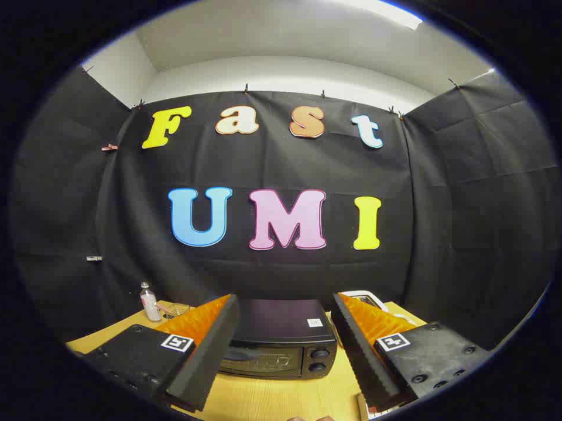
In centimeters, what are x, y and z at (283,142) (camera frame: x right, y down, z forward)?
(0.9, -39.7, 92.5)

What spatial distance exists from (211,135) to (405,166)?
3.794 ft

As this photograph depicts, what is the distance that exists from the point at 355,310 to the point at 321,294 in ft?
2.708

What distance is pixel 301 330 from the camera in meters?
0.308

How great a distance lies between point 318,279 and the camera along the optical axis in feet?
2.738

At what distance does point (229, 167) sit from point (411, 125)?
125.6cm

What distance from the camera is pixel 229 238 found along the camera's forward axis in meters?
0.828

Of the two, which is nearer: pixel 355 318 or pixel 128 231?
pixel 355 318

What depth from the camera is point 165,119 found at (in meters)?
0.872

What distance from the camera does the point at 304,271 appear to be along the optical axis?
32.88 inches

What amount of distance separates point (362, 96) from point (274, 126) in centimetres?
76.0

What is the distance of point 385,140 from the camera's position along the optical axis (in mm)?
1012

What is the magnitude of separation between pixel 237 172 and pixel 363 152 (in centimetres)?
70.2

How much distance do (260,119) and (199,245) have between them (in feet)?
2.636

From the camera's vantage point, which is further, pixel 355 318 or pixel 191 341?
pixel 355 318

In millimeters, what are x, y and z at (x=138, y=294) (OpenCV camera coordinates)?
(-733, 478, 678)

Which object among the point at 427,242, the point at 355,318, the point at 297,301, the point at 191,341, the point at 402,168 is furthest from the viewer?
the point at 402,168

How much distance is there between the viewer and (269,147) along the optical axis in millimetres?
914

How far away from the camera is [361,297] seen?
20.46 inches

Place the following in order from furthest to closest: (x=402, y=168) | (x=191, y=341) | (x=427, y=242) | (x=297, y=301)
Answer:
(x=402, y=168)
(x=427, y=242)
(x=297, y=301)
(x=191, y=341)

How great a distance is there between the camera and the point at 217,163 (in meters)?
0.873

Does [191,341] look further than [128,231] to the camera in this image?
No

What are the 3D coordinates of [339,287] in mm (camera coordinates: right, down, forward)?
(285, 430, 837)
